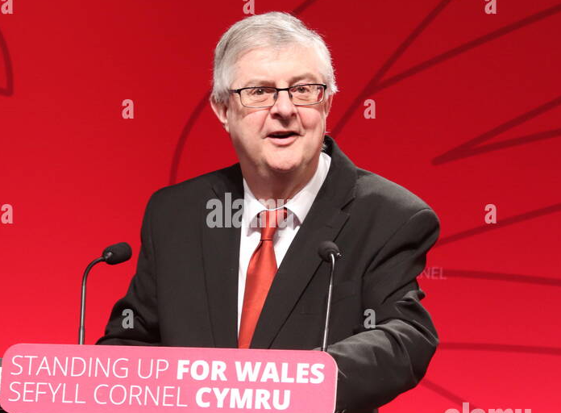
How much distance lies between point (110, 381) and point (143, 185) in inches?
82.5

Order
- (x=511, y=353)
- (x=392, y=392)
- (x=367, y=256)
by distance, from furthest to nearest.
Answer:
(x=511, y=353), (x=367, y=256), (x=392, y=392)

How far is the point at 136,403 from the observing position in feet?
5.48

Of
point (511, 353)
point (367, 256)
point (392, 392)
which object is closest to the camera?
point (392, 392)

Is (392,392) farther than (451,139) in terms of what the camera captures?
No

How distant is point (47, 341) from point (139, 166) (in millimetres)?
684

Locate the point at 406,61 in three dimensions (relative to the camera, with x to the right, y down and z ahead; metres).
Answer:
(0.42, -0.48, 3.67)

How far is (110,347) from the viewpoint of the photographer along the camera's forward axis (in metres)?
1.70

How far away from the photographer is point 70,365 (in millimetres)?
1713

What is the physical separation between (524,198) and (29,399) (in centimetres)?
223

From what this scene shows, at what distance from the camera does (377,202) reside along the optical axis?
239 cm

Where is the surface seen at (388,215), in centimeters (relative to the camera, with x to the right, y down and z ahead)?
(23, 2, 236)

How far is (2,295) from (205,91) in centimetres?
100

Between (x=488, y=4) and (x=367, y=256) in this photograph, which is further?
(x=488, y=4)

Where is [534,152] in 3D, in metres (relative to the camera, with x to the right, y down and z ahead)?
(0.82, -0.18, 3.58)

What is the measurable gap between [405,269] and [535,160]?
1.43m

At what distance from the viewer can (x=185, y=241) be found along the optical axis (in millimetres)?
2461

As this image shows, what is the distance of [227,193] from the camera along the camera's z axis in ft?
8.45

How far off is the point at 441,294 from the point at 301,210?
1215 millimetres

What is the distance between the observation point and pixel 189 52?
12.4 ft

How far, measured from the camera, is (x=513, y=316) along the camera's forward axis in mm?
3559

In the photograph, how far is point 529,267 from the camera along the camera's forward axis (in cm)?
356

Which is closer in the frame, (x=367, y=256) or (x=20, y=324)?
(x=367, y=256)
